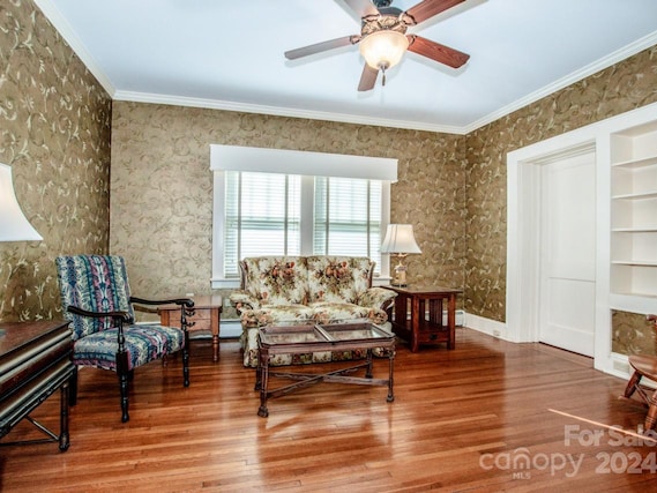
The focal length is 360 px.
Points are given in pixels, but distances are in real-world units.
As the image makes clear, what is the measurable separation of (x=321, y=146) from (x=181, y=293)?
2.48m

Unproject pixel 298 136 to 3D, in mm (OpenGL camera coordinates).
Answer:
(-384, 1376, -4500)

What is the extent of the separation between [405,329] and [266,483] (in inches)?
108

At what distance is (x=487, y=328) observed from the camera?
469 cm

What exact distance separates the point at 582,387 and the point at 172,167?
176 inches

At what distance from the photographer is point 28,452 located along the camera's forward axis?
1.83 metres

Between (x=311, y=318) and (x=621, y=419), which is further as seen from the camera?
(x=311, y=318)

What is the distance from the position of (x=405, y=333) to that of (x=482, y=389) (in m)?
1.33

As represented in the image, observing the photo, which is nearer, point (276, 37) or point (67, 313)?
point (67, 313)

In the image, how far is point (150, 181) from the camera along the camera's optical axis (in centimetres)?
402

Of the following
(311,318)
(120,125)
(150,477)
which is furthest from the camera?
(120,125)

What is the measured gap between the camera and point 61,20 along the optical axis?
8.63 ft

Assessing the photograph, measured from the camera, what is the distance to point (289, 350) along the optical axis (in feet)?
7.71

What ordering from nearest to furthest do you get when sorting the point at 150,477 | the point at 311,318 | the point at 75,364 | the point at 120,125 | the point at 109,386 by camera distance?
the point at 150,477 → the point at 75,364 → the point at 109,386 → the point at 311,318 → the point at 120,125

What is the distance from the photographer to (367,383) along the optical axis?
8.45 ft

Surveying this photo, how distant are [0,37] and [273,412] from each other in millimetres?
2793

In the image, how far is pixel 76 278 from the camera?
2579mm

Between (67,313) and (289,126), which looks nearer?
(67,313)

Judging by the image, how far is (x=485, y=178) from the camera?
4817mm

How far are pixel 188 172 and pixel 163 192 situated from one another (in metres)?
0.37

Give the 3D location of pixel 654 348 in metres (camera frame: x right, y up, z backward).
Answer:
(2.63, -0.82, -3.02)

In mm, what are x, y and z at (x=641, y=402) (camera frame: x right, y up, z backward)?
(2206, -1102, -2637)

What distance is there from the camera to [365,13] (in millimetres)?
2045
